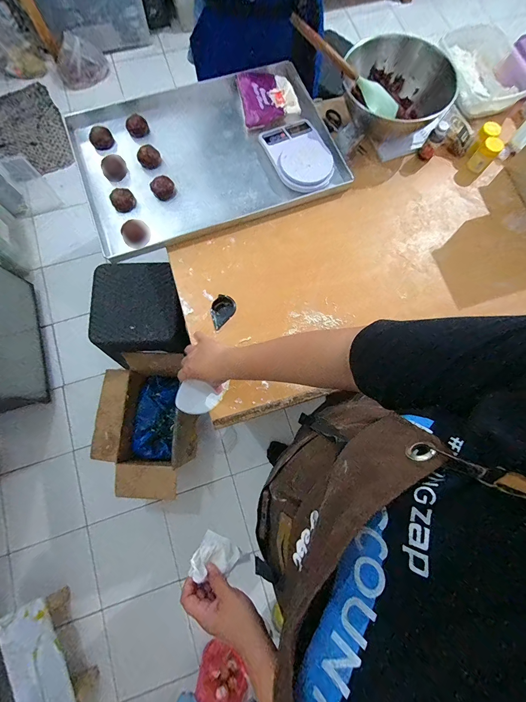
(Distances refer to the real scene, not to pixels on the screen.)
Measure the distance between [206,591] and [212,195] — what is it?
769 millimetres

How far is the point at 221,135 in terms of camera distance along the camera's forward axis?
0.738 m

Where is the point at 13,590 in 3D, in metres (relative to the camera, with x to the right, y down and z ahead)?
(-0.878, 0.842, 1.050)

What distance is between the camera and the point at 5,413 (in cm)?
116.5

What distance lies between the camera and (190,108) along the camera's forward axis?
764 mm

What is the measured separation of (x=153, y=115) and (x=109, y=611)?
1581 mm

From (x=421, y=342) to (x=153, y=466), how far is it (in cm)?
92.2

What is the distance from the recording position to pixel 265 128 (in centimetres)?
71.2

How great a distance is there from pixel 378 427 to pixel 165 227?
63.4 cm

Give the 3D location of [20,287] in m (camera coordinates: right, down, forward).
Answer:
(-1.002, -0.263, 1.234)

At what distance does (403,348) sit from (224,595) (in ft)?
1.370

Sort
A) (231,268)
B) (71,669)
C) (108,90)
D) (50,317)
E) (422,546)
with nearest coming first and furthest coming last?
(422,546), (231,268), (71,669), (50,317), (108,90)

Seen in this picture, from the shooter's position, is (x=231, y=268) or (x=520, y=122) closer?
(x=231, y=268)

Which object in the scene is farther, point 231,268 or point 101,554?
point 101,554

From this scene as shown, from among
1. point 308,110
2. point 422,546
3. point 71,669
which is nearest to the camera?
point 422,546

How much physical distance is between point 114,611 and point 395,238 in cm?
151.5

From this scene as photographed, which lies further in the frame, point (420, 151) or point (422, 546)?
point (420, 151)

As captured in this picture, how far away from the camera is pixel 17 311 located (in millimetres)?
1210

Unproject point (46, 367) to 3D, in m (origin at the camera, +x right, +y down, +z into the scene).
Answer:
(-0.913, 0.070, 1.260)

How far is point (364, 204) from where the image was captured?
2.298 feet

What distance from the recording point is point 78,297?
4.692 ft

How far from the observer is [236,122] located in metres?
0.745

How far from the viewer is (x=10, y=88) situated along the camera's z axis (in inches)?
59.26
